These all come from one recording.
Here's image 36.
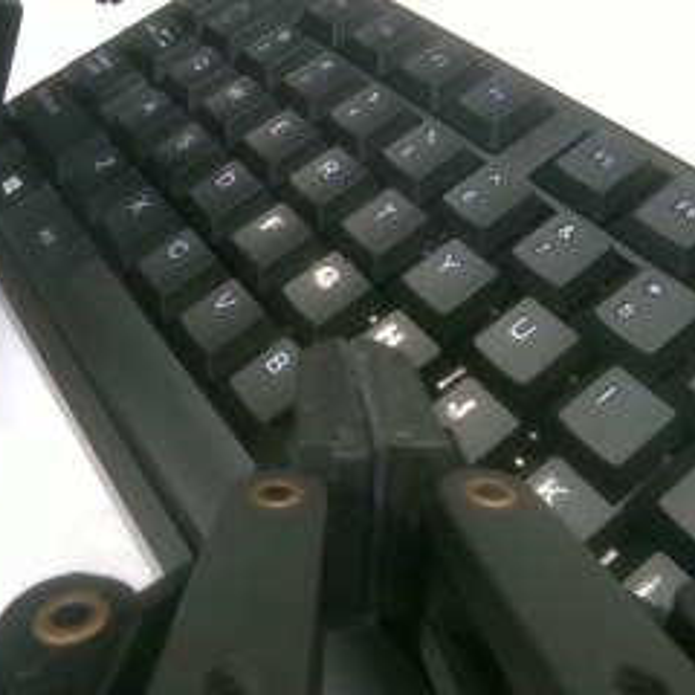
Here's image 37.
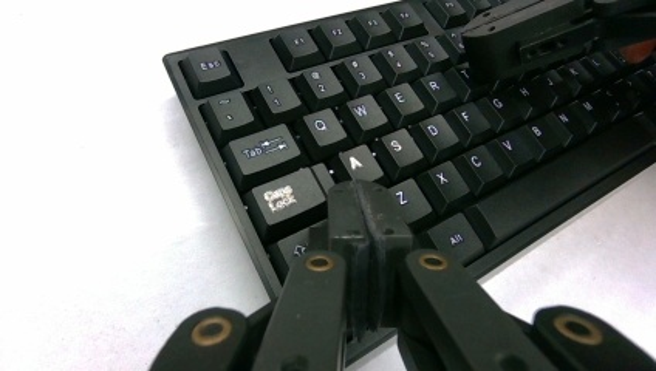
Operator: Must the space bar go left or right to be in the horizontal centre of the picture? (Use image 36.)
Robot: right
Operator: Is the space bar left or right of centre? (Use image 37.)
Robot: right
